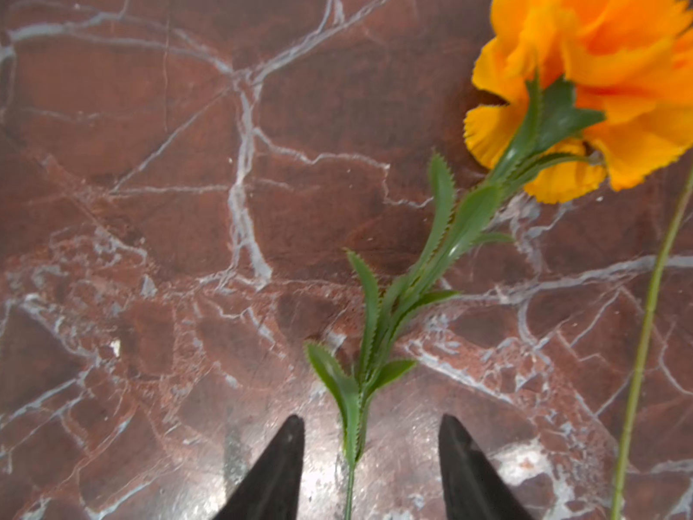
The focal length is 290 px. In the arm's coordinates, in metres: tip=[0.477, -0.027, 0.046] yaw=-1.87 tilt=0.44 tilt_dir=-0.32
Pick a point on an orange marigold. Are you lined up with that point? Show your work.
Orange marigold: at (594, 90)
Where the gripper would land: (370, 386)
Offset right in the image ≈ 0.064 m
Offset up in the image ≈ 0.098 m
Image right, in the arm's axes = (cos(yaw), sin(yaw)) = (cos(-1.87), sin(-1.87)) = (-0.295, -0.956)
Image up, in the arm's axes = (-sin(yaw), cos(yaw)) = (0.956, -0.295)
Move = offset right × image right + offset up × image up = 0.064 × (-0.295, -0.956) + 0.098 × (0.956, -0.295) = (0.075, -0.090) m
Target = tip + move = (0.477, -0.027) + (0.075, -0.090) = (0.552, -0.117) m
Distance to move = √(0.075² + (-0.090)²) = 0.117 m
Lined up (within 0.02 m)? 0.117 ≥ 0.02, so no
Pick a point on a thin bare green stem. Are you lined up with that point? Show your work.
Thin bare green stem: at (665, 251)
Where the gripper would land: (370, 386)
Offset right in the image ≈ 0.129 m
Offset up in the image ≈ 0.056 m
Image right, in the arm's axes = (cos(yaw), sin(yaw)) = (cos(-1.87), sin(-1.87)) = (-0.295, -0.956)
Image up, in the arm's axes = (-sin(yaw), cos(yaw)) = (0.956, -0.295)
Move = offset right × image right + offset up × image up = 0.129 × (-0.295, -0.956) + 0.056 × (0.956, -0.295) = (0.015, -0.140) m
Target = tip + move = (0.477, -0.027) + (0.015, -0.140) = (0.492, -0.167) m
Distance to move = √(0.015² + (-0.140)²) = 0.141 m
Lined up (within 0.02 m)? 0.141 ≥ 0.02, so no
